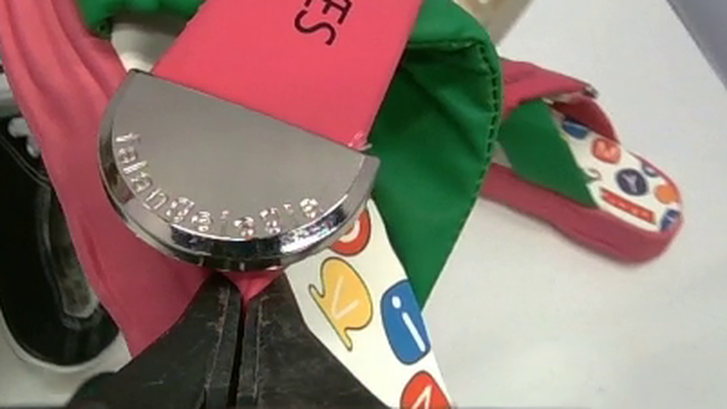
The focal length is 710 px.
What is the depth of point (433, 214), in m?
0.20
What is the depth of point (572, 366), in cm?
48.1
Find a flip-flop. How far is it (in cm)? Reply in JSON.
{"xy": [565, 172], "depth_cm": 47.8}
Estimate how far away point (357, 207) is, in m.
0.12
